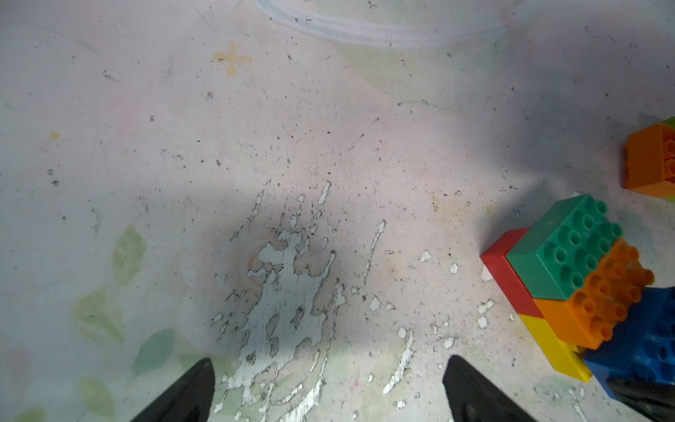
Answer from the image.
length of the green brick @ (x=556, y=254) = 0.068 meters
